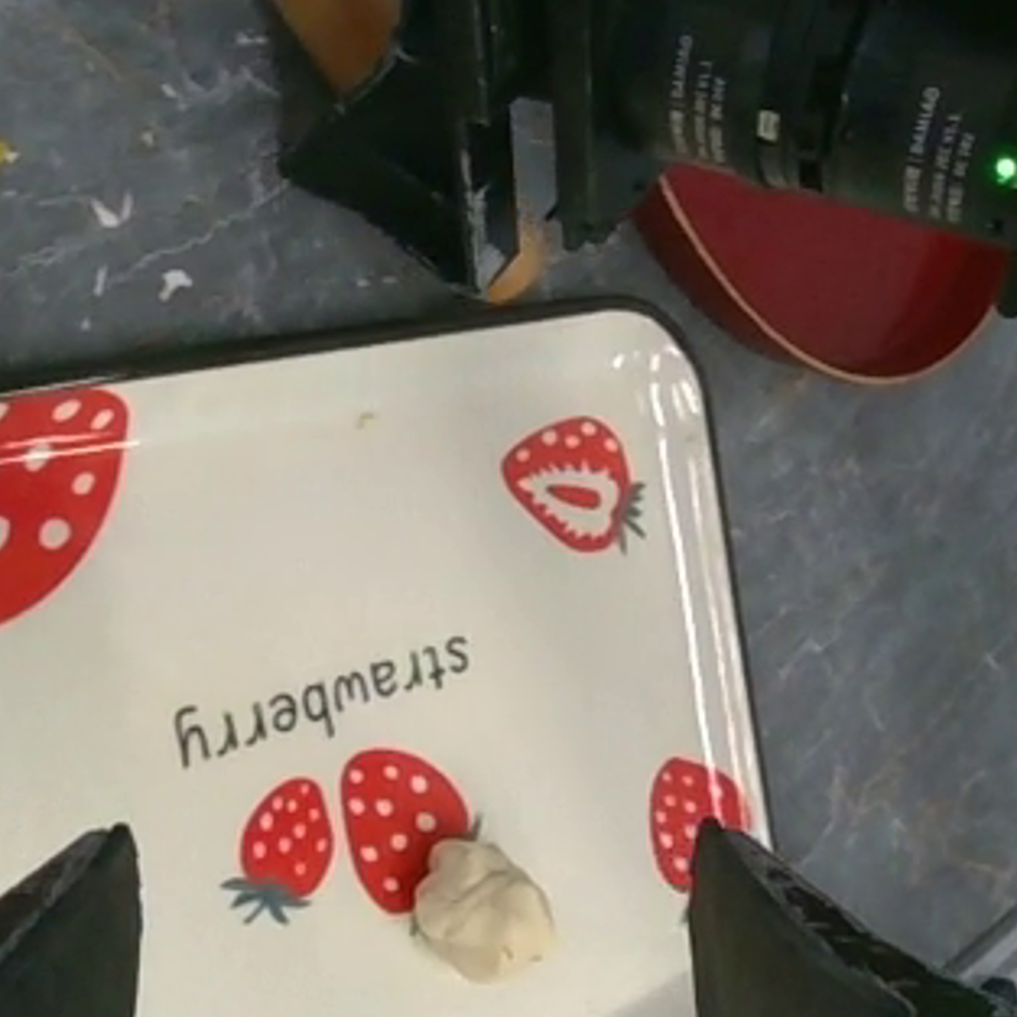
Question: Estimate depth: the dough.
Answer: Approx. 42.1 cm.

Question: I'm curious how wide the dough is.
Answer: Approx. 4.2 cm.

